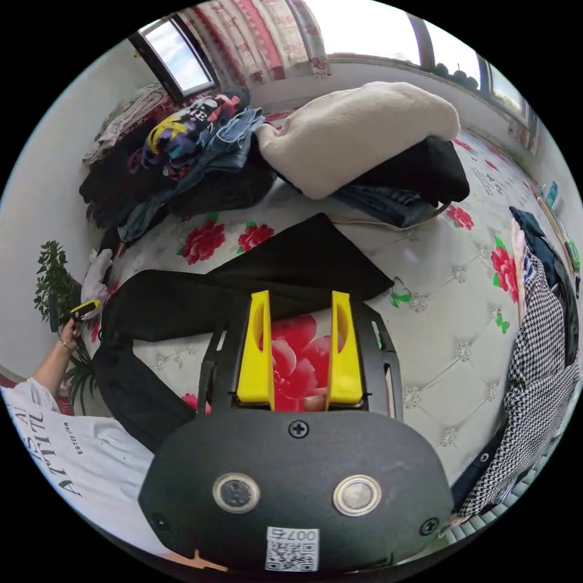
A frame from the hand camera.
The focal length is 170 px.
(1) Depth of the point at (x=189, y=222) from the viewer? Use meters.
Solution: 0.400 m or so.
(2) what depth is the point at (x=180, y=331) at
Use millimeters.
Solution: It's roughly 271 mm from the lens.
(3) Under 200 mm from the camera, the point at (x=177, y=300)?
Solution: No.
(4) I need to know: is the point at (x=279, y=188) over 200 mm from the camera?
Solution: Yes.
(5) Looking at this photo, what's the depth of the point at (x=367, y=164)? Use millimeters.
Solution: The depth is 190 mm.
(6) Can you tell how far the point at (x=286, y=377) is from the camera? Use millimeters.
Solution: Depth: 213 mm.
